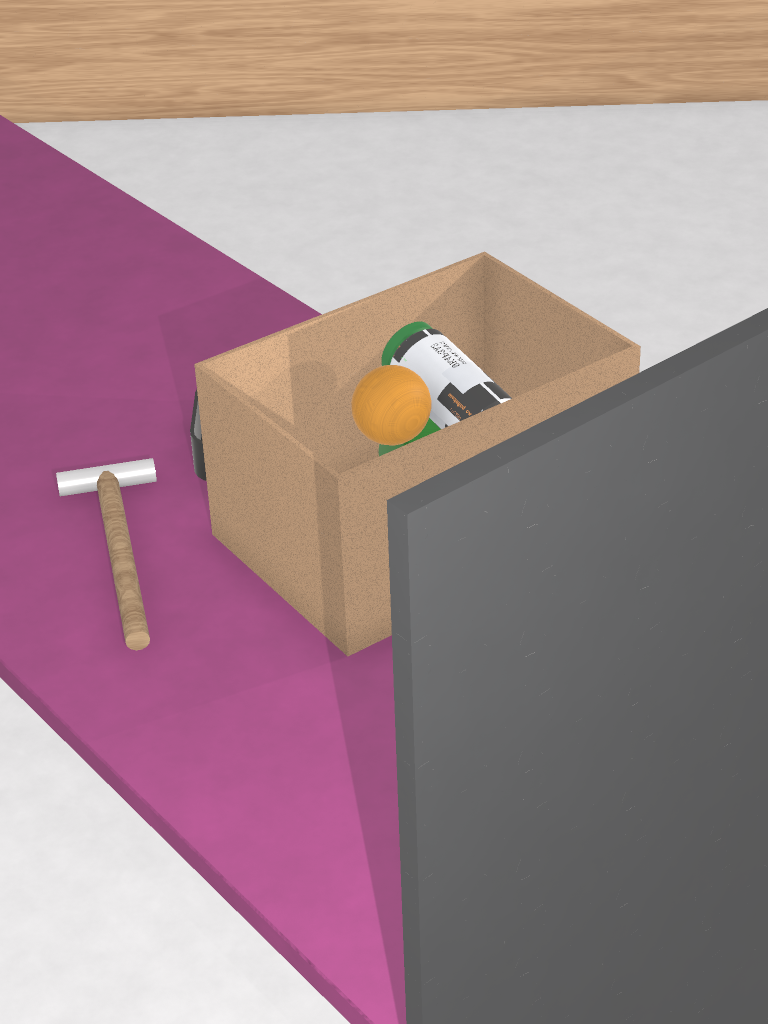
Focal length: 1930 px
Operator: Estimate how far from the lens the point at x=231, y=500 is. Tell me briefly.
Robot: Somewhere near 6.7 feet.
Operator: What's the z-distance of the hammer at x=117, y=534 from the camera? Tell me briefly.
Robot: 6.8 feet from the camera.
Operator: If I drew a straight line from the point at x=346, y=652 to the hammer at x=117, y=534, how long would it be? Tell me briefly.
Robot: The distance is about 1.0 feet.
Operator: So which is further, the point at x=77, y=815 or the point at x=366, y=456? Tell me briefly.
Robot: I'd go with the point at x=77, y=815.
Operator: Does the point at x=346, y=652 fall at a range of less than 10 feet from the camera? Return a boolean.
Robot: True
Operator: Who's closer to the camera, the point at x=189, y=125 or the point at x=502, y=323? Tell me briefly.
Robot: It's the point at x=502, y=323.
